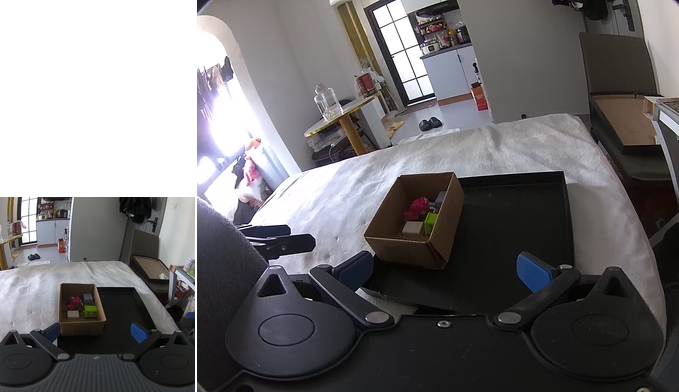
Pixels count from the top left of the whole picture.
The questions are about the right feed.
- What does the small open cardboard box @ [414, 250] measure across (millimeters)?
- 169 mm.
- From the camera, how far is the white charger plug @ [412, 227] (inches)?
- 19.2 in.
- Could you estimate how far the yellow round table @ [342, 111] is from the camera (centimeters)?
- 101.8 cm.
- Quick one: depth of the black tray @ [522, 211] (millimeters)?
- 453 mm.
